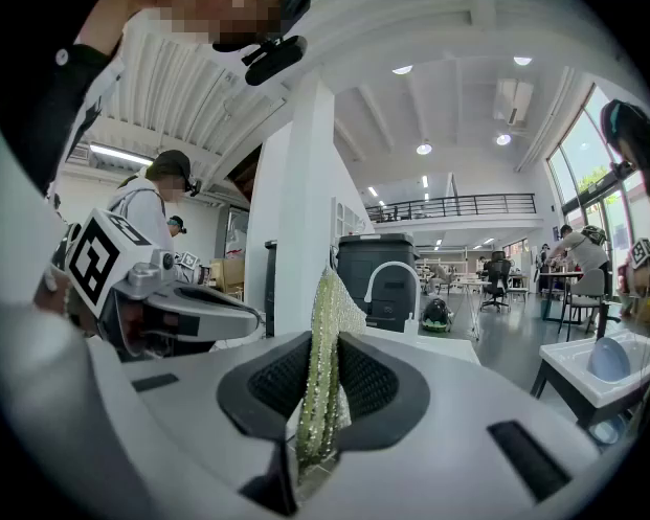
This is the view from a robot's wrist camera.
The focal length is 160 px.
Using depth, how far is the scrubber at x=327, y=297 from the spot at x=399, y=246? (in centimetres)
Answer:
96 centimeters
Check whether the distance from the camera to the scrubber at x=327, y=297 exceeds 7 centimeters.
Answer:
yes
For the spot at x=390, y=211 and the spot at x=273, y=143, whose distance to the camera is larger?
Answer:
the spot at x=390, y=211
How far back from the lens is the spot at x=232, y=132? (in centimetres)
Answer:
157 centimeters
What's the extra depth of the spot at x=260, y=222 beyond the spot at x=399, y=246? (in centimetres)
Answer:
57 centimeters
